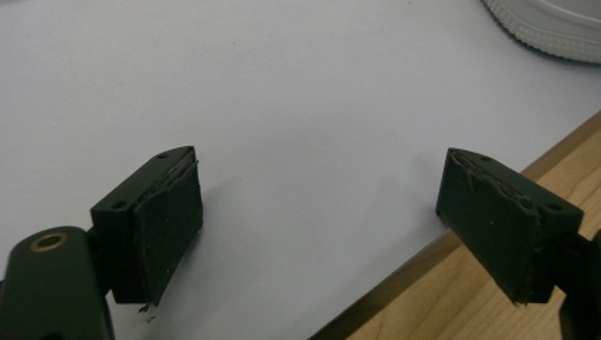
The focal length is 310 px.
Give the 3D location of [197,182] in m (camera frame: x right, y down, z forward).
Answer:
(-0.029, 0.003, 0.087)

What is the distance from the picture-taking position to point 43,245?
0.058 metres

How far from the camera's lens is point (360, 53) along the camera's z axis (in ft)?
0.501

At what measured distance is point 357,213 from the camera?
0.340 ft

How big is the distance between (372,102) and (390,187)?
0.125 feet

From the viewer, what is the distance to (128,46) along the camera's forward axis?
149 mm

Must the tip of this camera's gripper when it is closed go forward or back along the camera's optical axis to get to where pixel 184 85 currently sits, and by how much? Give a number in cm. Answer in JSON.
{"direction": "forward", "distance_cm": 2.3}

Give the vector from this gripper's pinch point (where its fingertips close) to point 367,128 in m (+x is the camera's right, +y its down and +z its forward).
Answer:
(0.021, -0.012, 0.012)

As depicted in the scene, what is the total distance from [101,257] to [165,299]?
0.086 feet

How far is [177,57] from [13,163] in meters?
0.076

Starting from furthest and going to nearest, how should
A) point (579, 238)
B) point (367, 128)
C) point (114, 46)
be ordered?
point (114, 46) > point (367, 128) > point (579, 238)

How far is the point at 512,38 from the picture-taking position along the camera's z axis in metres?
0.163

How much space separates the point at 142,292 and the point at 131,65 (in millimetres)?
114

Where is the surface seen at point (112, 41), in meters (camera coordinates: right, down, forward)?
(-0.094, -0.064, 0.152)

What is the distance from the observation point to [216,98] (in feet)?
0.422

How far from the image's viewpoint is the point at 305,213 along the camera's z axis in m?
0.102

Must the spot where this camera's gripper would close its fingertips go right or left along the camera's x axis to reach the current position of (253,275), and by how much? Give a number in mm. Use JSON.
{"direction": "left", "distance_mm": 19}

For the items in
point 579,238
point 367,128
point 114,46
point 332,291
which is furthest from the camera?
point 114,46

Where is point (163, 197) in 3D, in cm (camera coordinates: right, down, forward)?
(-3.1, 0.6, 6.9)

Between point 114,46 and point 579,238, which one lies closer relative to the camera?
point 579,238

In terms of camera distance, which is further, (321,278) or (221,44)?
(221,44)

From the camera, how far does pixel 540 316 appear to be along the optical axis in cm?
10.3

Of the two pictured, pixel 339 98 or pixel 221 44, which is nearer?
pixel 339 98

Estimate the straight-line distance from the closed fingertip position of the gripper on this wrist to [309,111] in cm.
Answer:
2.3

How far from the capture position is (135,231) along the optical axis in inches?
2.36

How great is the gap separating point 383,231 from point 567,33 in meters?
0.132
